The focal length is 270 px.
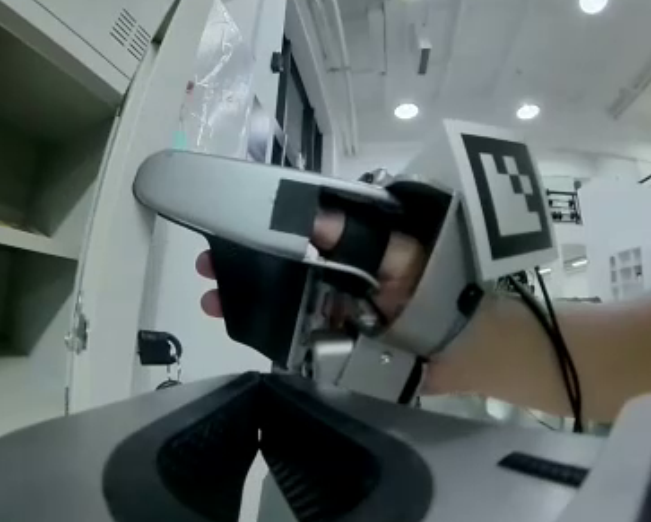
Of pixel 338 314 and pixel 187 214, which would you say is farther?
pixel 338 314

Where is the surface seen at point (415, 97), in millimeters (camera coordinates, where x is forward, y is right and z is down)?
(5052, 1952, -3241)

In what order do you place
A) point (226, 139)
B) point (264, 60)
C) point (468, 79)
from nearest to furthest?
point (226, 139), point (264, 60), point (468, 79)

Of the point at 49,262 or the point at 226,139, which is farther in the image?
the point at 226,139

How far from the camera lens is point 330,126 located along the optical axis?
5280 mm

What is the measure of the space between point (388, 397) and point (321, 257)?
76 millimetres

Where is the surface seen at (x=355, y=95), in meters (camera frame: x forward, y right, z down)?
(5.041, 0.743, -3.303)

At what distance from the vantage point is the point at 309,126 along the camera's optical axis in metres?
4.677

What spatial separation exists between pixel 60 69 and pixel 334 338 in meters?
0.403

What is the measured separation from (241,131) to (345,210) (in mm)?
772

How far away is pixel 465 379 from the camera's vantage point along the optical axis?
0.467ft

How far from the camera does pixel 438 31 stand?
3552 millimetres

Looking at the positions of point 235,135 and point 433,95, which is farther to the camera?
point 433,95

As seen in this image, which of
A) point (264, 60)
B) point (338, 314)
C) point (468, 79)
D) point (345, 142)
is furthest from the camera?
point (345, 142)

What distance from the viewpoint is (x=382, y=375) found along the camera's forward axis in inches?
5.03

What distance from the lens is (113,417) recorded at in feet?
0.152

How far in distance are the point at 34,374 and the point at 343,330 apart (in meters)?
0.531

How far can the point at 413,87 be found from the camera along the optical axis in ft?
15.669

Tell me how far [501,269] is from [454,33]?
5.432m

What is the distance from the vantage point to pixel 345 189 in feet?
0.379

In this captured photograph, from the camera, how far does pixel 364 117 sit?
18.640 ft

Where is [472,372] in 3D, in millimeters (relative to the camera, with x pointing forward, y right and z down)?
(141, 82, 60)

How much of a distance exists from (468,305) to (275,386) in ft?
0.302
